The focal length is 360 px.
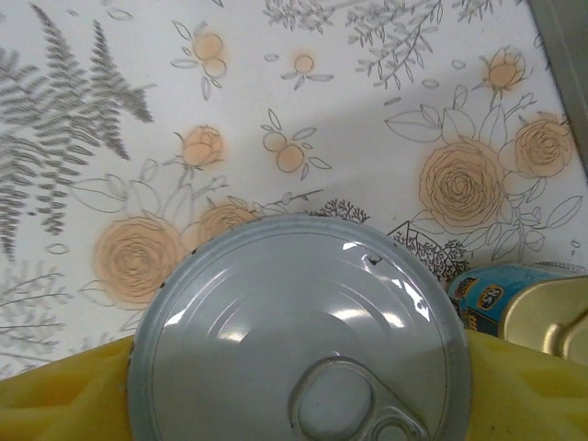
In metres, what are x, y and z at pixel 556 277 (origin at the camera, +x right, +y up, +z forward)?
(0.085, -0.018, 0.117)

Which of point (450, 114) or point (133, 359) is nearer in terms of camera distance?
point (133, 359)

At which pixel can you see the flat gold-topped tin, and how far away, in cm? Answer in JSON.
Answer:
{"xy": [537, 308], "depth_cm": 11.1}

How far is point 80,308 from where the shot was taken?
156mm

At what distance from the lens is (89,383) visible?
0.069 m

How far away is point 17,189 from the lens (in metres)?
0.155

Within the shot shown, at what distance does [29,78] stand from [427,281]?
18.1cm

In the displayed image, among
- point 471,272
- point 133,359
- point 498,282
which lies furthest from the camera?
point 471,272

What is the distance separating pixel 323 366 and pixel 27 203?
152 millimetres

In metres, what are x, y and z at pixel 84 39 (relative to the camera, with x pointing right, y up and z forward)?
(-0.094, 0.080, 0.156)

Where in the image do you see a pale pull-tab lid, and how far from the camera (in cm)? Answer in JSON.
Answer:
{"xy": [298, 332], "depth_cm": 7.9}

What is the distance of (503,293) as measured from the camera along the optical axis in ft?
0.393

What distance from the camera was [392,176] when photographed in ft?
0.522

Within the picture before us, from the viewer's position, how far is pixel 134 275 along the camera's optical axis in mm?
157

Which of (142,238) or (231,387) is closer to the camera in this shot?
(231,387)

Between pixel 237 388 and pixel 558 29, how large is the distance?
0.607ft

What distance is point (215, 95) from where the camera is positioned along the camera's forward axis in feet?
0.516

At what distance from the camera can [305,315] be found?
0.079m

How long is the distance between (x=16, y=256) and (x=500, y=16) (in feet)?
0.790
